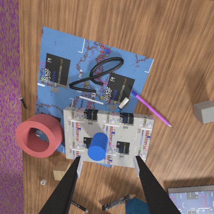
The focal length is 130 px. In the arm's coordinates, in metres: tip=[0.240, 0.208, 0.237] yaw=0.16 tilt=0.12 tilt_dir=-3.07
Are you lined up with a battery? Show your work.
Battery: at (122, 104)
Where the gripper would land: (115, 106)
Offset right in the picture ≈ 0.017 m
Offset up in the picture ≈ 0.008 m
Picture right, in the arm's axes = (cos(yaw), sin(yaw)) = (cos(0.16), sin(0.16)) = (0.987, 0.159)
Picture up, in the arm's axes = (-sin(yaw), cos(yaw)) = (-0.159, 0.987)
Move = offset right · picture right + offset up · picture up = 0.017 · (0.987, 0.159) + 0.008 · (-0.159, 0.987) = (0.016, 0.011) m
Goal = tip + move = (0.240, 0.208) + (0.016, 0.011) = (0.256, 0.219) m
Distance to move = √(0.016² + 0.011²) = 0.019 m
Lined up (within 0.02 m)? 0.019 < 0.02, so yes
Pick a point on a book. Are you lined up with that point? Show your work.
Book: at (118, 130)
Where the gripper would land: (115, 106)
Offset right in the picture ≈ 0.007 m
Offset up in the picture ≈ -0.057 m
Picture right, in the arm's axes = (cos(yaw), sin(yaw)) = (cos(0.16), sin(0.16)) = (0.987, 0.159)
Picture up, in the arm's axes = (-sin(yaw), cos(yaw)) = (-0.159, 0.987)
Move = offset right · picture right + offset up · picture up = 0.007 · (0.987, 0.159) + (-0.057) · (-0.159, 0.987) = (0.016, -0.055) m
Goal = tip + move = (0.240, 0.208) + (0.016, -0.055) = (0.256, 0.153) m
Distance to move = √(0.016² + (-0.055)²) = 0.057 m
Lined up (within 0.02 m)? 0.057 ≥ 0.02, so no
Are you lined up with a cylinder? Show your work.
Cylinder: at (98, 146)
Where the gripper would land: (115, 106)
Offset right in the picture ≈ -0.034 m
Offset up in the picture ≈ -0.067 m
Picture right, in the arm's axes = (cos(yaw), sin(yaw)) = (cos(0.16), sin(0.16)) = (0.987, 0.159)
Picture up, in the arm's axes = (-sin(yaw), cos(yaw)) = (-0.159, 0.987)
Move = offset right · picture right + offset up · picture up = -0.034 · (0.987, 0.159) + (-0.067) · (-0.159, 0.987) = (-0.023, -0.072) m
Goal = tip + move = (0.240, 0.208) + (-0.023, -0.072) = (0.217, 0.136) m
Distance to move = √((-0.023)² + (-0.072)²) = 0.076 m
Lined up (within 0.02 m)? 0.076 ≥ 0.02, so no
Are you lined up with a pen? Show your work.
Pen: at (150, 108)
Where the gripper would land: (115, 106)
Offset right in the picture ≈ 0.087 m
Offset up in the picture ≈ 0.000 m
Picture right, in the arm's axes = (cos(yaw), sin(yaw)) = (cos(0.16), sin(0.16)) = (0.987, 0.159)
Picture up, in the arm's axes = (-sin(yaw), cos(yaw)) = (-0.159, 0.987)
Move = offset right · picture right + offset up · picture up = 0.087 · (0.987, 0.159) + 0.000 · (-0.159, 0.987) = (0.086, 0.014) m
Goal = tip + move = (0.240, 0.208) + (0.086, 0.014) = (0.326, 0.222) m
Distance to move = √(0.086² + 0.014²) = 0.087 m
Lined up (within 0.02 m)? 0.087 ≥ 0.02, so no
